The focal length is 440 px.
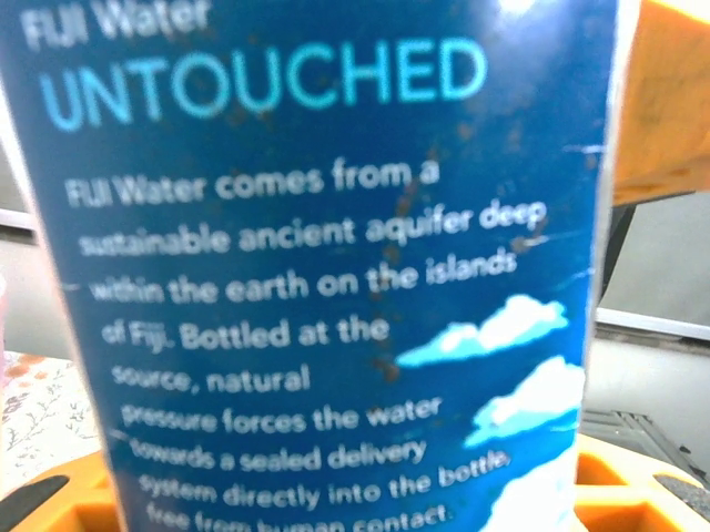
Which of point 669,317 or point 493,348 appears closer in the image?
point 493,348

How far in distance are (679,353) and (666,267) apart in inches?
8.48

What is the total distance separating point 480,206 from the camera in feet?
0.162

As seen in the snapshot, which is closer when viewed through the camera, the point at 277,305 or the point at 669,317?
the point at 277,305

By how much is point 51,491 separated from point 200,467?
27 mm

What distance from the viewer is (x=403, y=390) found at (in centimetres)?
5.1

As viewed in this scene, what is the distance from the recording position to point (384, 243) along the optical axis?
48mm

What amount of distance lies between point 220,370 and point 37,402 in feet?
2.487

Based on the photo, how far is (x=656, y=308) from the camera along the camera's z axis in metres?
0.838

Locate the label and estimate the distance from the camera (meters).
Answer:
(321, 276), 0.048 meters

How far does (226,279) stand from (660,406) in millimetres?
1159

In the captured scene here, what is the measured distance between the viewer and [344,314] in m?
0.049

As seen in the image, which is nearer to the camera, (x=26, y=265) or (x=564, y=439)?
(x=564, y=439)

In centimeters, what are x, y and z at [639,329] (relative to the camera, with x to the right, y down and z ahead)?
(57.8, 12.7, 86.5)

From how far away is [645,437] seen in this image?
0.853 m

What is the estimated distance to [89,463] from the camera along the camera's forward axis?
0.227 feet

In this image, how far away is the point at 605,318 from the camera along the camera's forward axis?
33.10 inches

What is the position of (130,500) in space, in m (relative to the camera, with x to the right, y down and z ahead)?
(-0.028, 0.030, 0.056)
